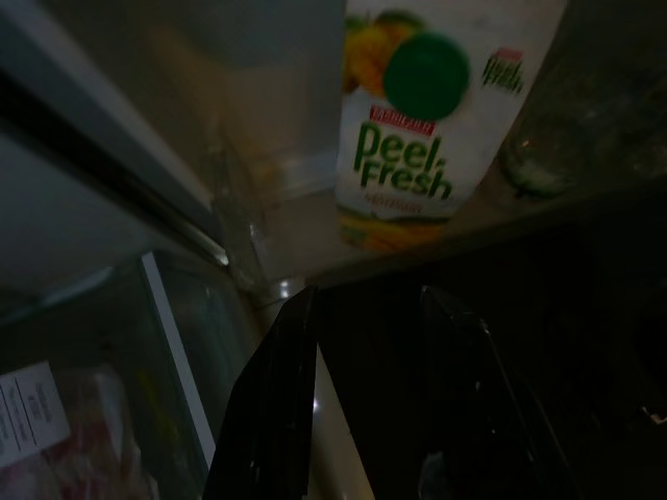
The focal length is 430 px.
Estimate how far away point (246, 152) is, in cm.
34.5
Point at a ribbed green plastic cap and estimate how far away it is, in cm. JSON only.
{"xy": [434, 61], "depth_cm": 13.4}
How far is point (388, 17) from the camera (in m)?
0.13
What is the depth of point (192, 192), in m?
0.29
